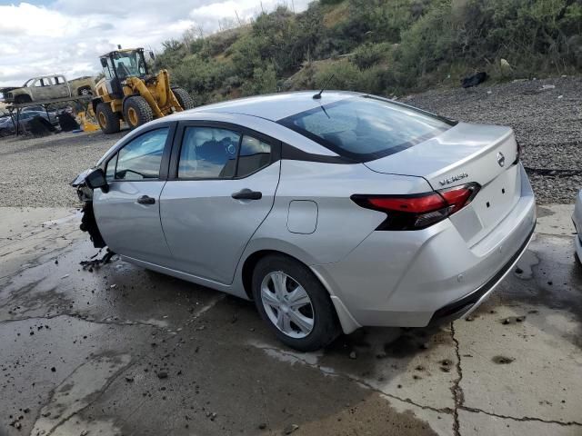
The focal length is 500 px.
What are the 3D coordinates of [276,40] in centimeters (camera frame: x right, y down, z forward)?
(-76, -960, 2714)

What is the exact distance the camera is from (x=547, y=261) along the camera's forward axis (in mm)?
4008

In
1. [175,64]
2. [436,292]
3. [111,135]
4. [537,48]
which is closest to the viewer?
[436,292]

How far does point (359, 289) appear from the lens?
2.81 m

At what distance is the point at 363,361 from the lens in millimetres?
3145

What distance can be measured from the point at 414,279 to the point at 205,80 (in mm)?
26949

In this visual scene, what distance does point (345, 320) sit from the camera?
2.97 m

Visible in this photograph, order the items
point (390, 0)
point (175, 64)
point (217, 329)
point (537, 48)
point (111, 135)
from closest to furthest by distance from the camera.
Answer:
1. point (217, 329)
2. point (537, 48)
3. point (111, 135)
4. point (390, 0)
5. point (175, 64)

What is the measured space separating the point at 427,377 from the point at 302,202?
1.25 m

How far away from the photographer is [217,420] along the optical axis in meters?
2.85

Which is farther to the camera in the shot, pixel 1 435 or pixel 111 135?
pixel 111 135

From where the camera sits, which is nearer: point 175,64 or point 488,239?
point 488,239

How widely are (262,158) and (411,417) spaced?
1767 mm

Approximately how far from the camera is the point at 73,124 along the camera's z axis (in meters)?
25.6

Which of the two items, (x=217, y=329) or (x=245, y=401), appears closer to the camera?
(x=245, y=401)

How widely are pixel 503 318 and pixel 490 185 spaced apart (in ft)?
3.26

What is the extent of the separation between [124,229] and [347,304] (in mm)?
2454

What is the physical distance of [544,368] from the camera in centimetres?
283

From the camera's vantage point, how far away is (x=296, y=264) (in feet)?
9.95

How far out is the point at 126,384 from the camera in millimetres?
3318

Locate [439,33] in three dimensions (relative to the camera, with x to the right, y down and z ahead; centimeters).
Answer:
(482, -599, 1628)

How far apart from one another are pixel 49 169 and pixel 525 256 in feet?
42.6

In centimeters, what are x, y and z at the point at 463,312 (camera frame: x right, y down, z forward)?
(93, 51, 272)
